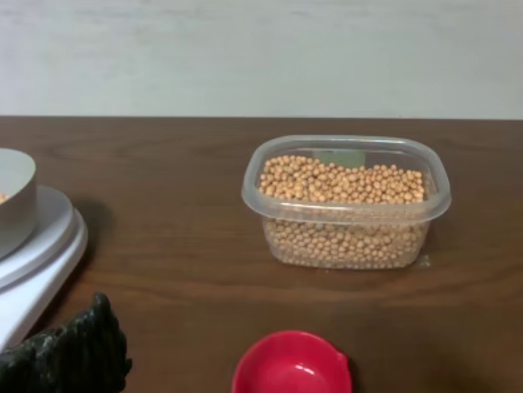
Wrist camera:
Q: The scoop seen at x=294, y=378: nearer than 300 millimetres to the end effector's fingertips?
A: Yes
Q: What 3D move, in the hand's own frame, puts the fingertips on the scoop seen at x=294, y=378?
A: Left by 20 millimetres, down by 140 millimetres, forward by 112 millimetres
